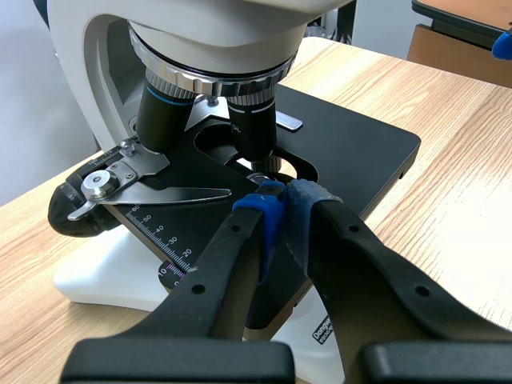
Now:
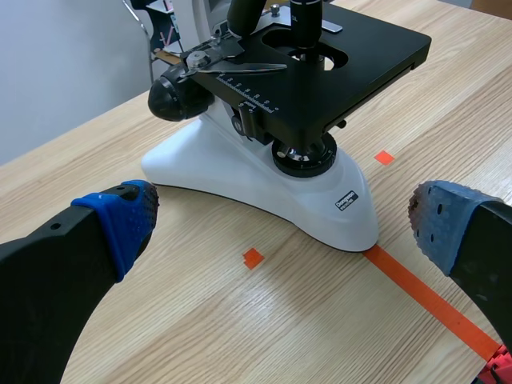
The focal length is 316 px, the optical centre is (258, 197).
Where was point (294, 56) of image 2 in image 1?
[238, 160]
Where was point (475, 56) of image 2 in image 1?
[431, 112]
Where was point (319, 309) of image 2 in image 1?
out of view
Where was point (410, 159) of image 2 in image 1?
[387, 241]
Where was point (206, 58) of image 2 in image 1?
[111, 182]
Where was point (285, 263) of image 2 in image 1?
out of view
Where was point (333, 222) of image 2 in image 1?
[312, 361]
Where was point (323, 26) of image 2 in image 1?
[278, 123]
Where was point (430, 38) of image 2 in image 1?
[419, 139]
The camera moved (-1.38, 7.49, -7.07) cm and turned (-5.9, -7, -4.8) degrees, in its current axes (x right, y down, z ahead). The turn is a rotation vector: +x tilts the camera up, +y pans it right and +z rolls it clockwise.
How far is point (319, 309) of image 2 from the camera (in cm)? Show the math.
In image 1: out of view, so can't triangulate
Depth ≈ 30.0 cm
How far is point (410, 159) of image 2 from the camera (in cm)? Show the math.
In image 1: (387, 241)
Lens distortion: small
Without the rotation = (387, 241) rotated by (5.9, 7, 4.8) degrees = (430, 223)
Disparity in y = 223 - 159 = 64 px
Pixels from centre = 223 - 197 = 26 px
Depth = (focal length × move down - pixels from centre × move ahead) / disparity = (316 × 7.49 - 26 × (-7.07)) / 64 = (2366.84 - (-183.82)) / 64 = 2550.66 / 64 = 39.9 cm
